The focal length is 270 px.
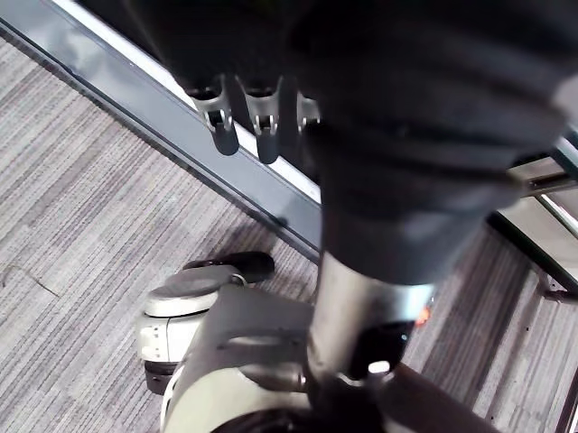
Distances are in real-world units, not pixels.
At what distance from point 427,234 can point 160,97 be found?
1.730 feet

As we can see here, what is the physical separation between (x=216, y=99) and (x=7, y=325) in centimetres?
63.2

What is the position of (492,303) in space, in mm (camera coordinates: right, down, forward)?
(515, 207, 718)

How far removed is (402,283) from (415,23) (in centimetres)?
6.2

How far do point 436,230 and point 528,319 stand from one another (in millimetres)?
934

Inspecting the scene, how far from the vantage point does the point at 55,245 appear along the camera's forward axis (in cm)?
51.2

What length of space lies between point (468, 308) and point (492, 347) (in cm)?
12.1

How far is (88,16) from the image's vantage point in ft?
1.478

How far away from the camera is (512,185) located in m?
0.061

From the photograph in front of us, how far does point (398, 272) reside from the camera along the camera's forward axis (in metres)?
0.077

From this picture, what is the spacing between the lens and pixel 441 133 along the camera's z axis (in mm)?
54

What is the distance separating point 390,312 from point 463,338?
755mm

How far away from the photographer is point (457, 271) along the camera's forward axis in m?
0.704

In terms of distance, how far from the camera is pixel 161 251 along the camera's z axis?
552mm

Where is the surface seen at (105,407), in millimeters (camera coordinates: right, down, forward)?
(-350, 334, 497)

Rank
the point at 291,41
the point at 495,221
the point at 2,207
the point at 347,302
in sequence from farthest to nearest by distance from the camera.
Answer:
the point at 495,221 → the point at 2,207 → the point at 347,302 → the point at 291,41

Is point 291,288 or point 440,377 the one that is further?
point 440,377

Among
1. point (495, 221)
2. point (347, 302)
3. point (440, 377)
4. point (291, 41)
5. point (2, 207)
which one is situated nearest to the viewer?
point (291, 41)

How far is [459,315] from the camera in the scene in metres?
0.687

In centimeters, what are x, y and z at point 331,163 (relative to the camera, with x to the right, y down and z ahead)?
(0.9, -1.5, 6.6)

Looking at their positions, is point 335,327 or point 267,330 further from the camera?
point 267,330

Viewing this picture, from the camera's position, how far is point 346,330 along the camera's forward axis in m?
0.093
